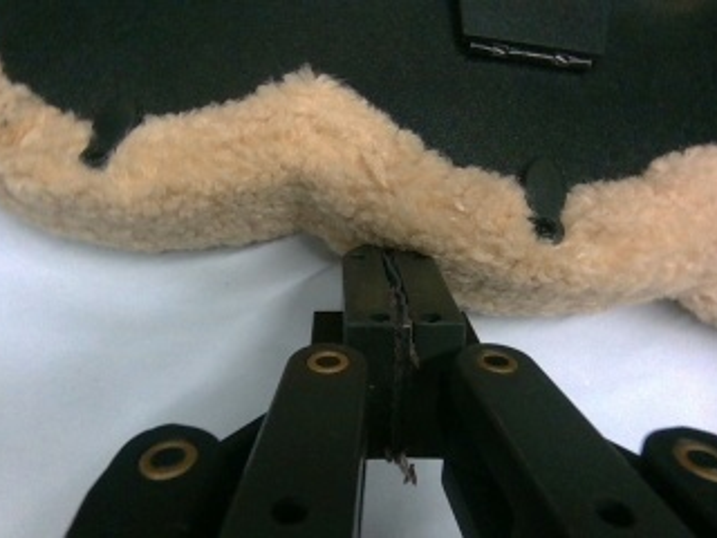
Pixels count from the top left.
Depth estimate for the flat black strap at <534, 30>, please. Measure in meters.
0.141
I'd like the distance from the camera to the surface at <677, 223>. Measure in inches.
4.1
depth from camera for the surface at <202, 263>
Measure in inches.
4.7
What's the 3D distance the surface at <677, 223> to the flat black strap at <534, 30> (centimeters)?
7.1
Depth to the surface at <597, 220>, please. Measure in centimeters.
10.3
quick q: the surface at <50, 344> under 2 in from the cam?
no
